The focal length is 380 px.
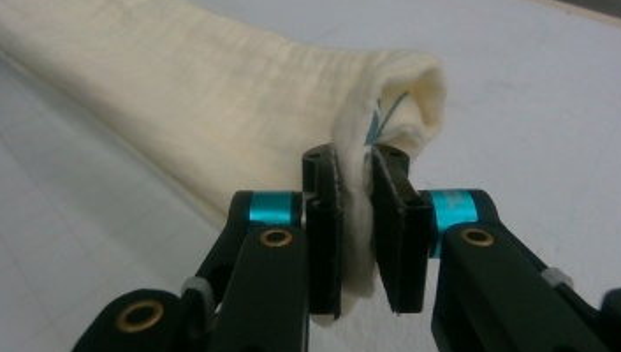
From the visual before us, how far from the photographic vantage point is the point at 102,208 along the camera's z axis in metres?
0.188

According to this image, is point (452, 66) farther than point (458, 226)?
Yes

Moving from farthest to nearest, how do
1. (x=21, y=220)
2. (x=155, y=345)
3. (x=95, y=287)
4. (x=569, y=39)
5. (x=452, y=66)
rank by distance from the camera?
(x=569, y=39), (x=452, y=66), (x=21, y=220), (x=95, y=287), (x=155, y=345)

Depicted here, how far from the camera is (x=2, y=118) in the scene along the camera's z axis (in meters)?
0.234

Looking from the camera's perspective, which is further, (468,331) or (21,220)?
(21,220)

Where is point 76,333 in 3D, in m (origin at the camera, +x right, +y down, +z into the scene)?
(-0.090, 0.061, 0.149)

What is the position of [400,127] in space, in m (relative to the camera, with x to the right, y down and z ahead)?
(0.032, -0.017, 0.134)

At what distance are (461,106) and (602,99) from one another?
3.82 inches

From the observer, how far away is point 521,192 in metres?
0.196

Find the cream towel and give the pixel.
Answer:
(204, 85)

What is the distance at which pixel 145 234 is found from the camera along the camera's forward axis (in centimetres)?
17.9

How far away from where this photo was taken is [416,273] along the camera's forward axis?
0.078 metres

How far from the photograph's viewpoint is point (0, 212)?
0.187 metres

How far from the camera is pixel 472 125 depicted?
0.757 ft

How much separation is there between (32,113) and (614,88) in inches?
15.14

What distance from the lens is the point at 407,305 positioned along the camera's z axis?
8.0 cm

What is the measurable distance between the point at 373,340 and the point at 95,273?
120 millimetres

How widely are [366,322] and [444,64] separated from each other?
20.2cm
